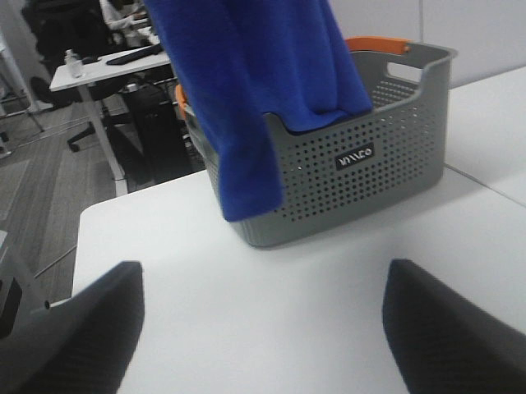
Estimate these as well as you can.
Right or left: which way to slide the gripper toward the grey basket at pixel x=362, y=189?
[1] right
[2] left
[1]
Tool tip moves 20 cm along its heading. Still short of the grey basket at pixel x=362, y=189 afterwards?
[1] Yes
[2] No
[1]
